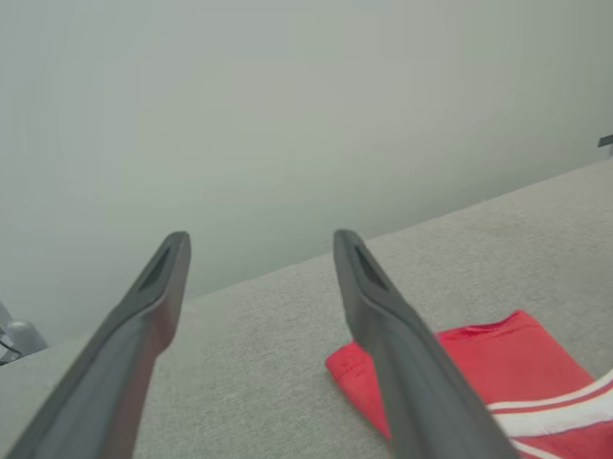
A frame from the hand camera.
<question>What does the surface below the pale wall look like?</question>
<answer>A flat, speckled grey surface</answer>
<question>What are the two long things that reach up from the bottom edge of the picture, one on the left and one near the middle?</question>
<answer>They are the two fingers of a gripper.</answer>
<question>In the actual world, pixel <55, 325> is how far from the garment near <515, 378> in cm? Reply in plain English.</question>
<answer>Estimated: 62.0 centimeters.</answer>
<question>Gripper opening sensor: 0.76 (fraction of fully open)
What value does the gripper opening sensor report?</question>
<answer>The gripper opening sensor reports 0.76 of fully open.</answer>
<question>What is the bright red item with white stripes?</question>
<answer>A piece of fabric, possibly clothing</answer>
